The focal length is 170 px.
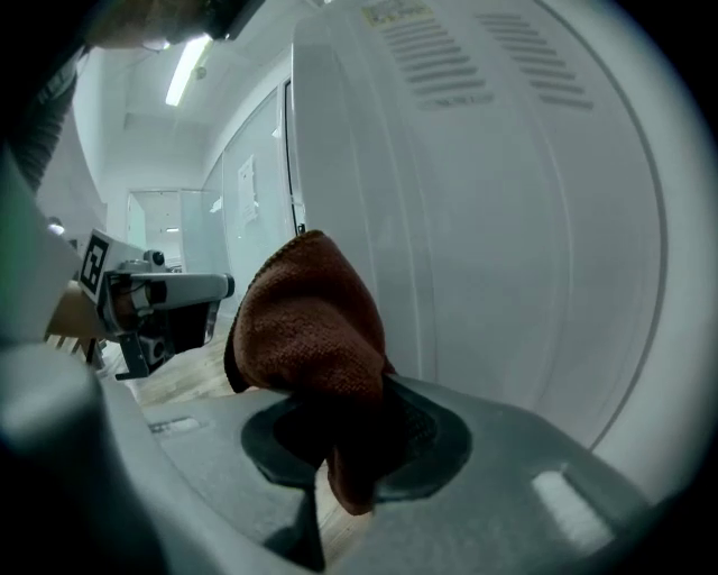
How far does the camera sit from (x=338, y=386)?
3.00 inches

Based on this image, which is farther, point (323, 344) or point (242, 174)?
point (242, 174)

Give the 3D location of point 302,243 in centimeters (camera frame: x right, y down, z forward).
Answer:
(-3.3, -2.5, 9.0)

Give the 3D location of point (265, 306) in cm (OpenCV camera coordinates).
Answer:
(-5.1, 0.9, 8.3)

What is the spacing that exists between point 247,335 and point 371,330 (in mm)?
70

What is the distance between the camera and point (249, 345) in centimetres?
7.7

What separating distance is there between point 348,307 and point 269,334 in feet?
0.148

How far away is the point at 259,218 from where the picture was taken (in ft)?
4.146

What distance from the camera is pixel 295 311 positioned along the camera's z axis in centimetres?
8.4

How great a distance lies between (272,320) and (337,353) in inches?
1.47

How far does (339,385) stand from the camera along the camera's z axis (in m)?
0.076

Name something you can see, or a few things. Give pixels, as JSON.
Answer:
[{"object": "bright tube lamp", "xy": [187, 65]}]

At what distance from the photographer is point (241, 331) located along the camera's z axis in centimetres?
7.8

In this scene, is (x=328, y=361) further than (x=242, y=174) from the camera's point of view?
No

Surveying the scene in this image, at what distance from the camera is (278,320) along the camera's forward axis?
81mm

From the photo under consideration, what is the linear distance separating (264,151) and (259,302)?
177.9 centimetres

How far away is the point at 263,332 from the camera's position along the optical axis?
0.078 m
